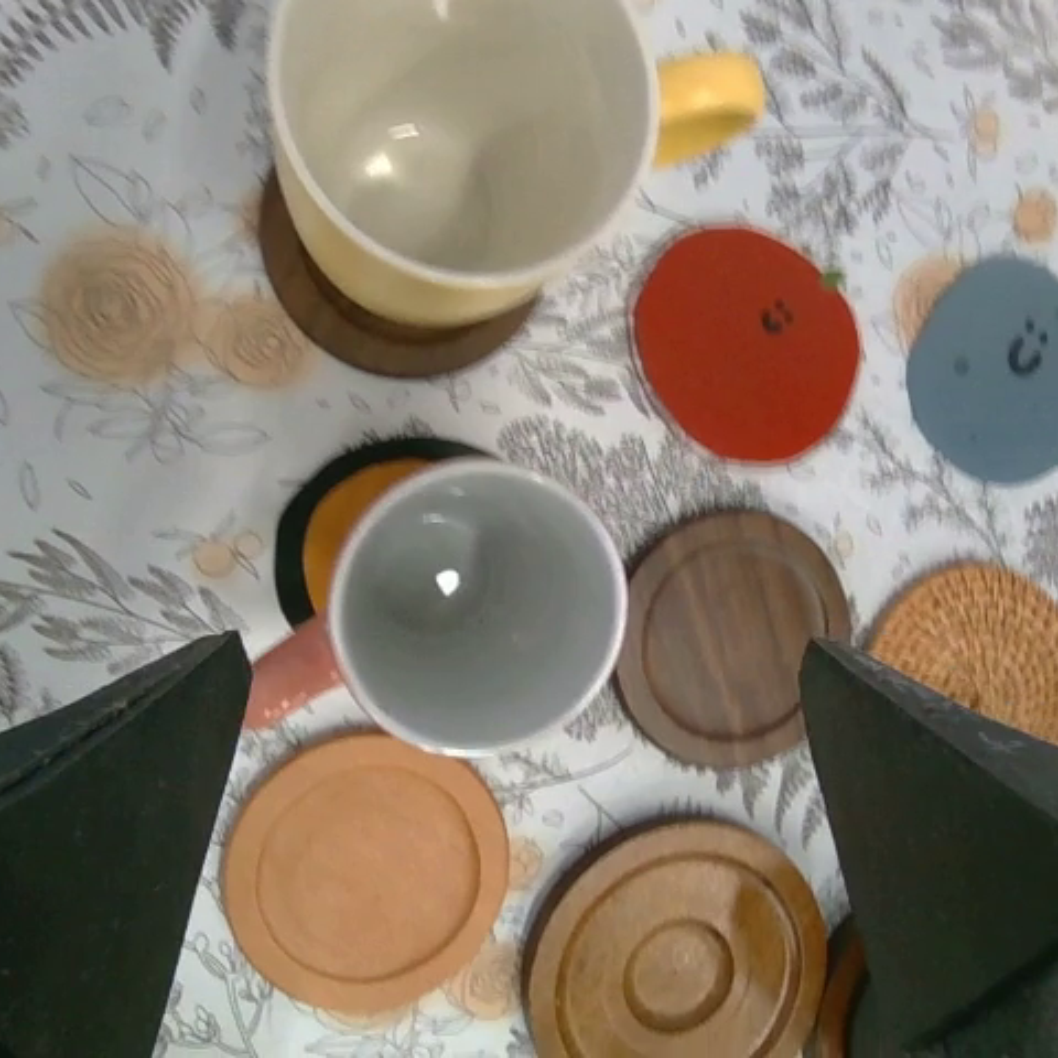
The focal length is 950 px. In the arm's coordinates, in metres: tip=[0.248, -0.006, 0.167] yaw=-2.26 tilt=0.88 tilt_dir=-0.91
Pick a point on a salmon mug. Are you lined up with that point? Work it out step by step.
Salmon mug: at (468, 629)
Spot straight below the gripper: (403, 589)
Gap right in the image: about 0.019 m
Gap up in the image: about -0.013 m
Image right, in the arm's axes = (cos(yaw), sin(yaw)) = (cos(-2.26), sin(-2.26)) = (-0.636, -0.772)
Image up, in the arm's axes = (-sin(yaw), cos(yaw)) = (0.772, -0.636)
Move = gap right * image right + gap up * image up = 0.019 * (-0.636, -0.772) + (-0.013) * (0.772, -0.636) = (-0.022, -0.006) m
Goal = tip + move = (0.248, -0.006) + (-0.022, -0.006) = (0.226, -0.012) m
Distance to move = sqrt((-0.022)^2 + (-0.006)^2) = 0.023 m
Lined up (within 0.02 m)? 0.023 >= 0.02, so no
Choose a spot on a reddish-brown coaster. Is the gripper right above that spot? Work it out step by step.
Reddish-brown coaster: at (732, 589)
Spot straight below the gripper: (403, 589)
Gap right in the image: about 0.112 m
Gap up in the image: about -0.002 m
Image right, in the arm's axes = (cos(yaw), sin(yaw)) = (cos(-2.26), sin(-2.26)) = (-0.636, -0.772)
Image up, in the arm's axes = (-sin(yaw), cos(yaw)) = (0.772, -0.636)
Move = gap right * image right + gap up * image up = 0.112 * (-0.636, -0.772) + (-0.002) * (0.772, -0.636) = (-0.073, -0.085) m
Goal = tip + move = (0.248, -0.006) + (-0.073, -0.085) = (0.175, -0.091) m
Distance to move = sqrt((-0.073)^2 + (-0.085)^2) = 0.112 m
Lined up (within 0.02 m)? 0.112 >= 0.02, so no
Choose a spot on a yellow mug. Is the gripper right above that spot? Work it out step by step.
Yellow mug: at (472, 115)
Spot straight below the gripper: (403, 589)
Gap right in the image: about 0.019 m
Gap up in the image: about 0.141 m
Image right, in the arm's axes = (cos(yaw), sin(yaw)) = (cos(-2.26), sin(-2.26)) = (-0.636, -0.772)
Image up, in the arm's axes = (-sin(yaw), cos(yaw)) = (0.772, -0.636)
Move = gap right * image right + gap up * image up = 0.019 * (-0.636, -0.772) + 0.141 * (0.772, -0.636) = (0.097, -0.104) m
Goal = tip + move = (0.248, -0.006) + (0.097, -0.104) = (0.345, -0.110) m
Distance to move = sqrt(0.097^2 + (-0.104)^2) = 0.142 m
Lined up (within 0.02 m)? 0.142 >= 0.02, so no
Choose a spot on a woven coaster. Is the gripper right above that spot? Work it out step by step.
Woven coaster: at (973, 638)
Spot straight below the gripper: (403, 589)
Gap right in the image: about 0.211 m
Gap up in the image: about -0.022 m
Image right, in the arm's axes = (cos(yaw), sin(yaw)) = (cos(-2.26), sin(-2.26)) = (-0.636, -0.772)
Image up, in the arm's axes = (-sin(yaw), cos(yaw)) = (0.772, -0.636)
Move = gap right * image right + gap up * image up = 0.211 * (-0.636, -0.772) + (-0.022) * (0.772, -0.636) = (-0.151, -0.149) m
Goal = tip + move = (0.248, -0.006) + (-0.151, -0.149) = (0.097, -0.155) m
Distance to move = sqrt((-0.151)^2 + (-0.149)^2) = 0.212 m
Lined up (within 0.02 m)? 0.212 >= 0.02, so no
